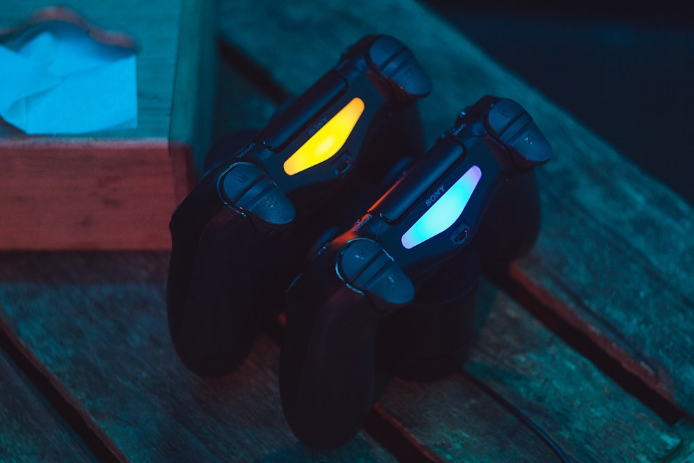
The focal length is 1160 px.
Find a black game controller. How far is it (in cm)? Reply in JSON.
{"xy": [407, 271], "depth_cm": 44.4}
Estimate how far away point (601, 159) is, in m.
0.57
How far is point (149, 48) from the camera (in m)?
0.54
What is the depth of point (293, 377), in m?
0.45
